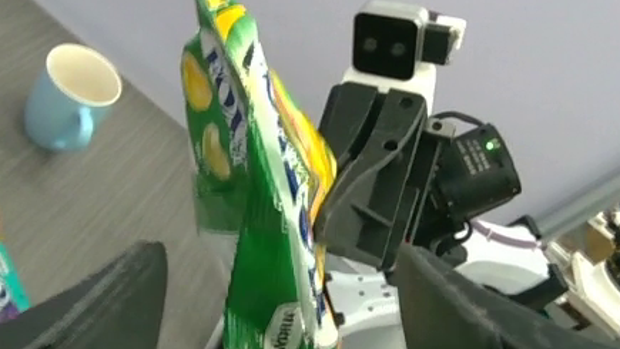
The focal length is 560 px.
The light blue cup lands on which side, right or left, if the image is flipped side-to-side? Answer: Right.
From the camera's own point of view, is the light blue cup toward its right or left? Answer: Left.
